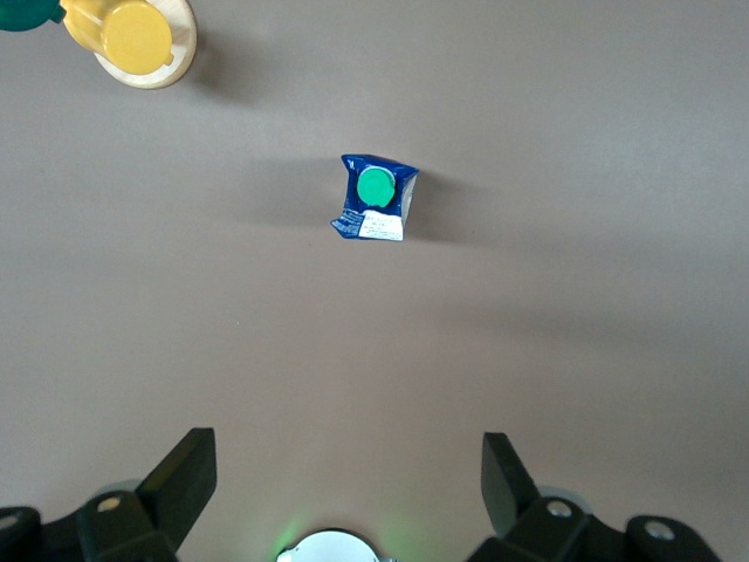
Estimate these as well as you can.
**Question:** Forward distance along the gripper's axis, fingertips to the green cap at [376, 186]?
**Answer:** approximately 230mm

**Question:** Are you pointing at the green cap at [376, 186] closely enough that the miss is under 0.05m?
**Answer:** no

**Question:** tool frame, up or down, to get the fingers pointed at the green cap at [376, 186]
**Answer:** up

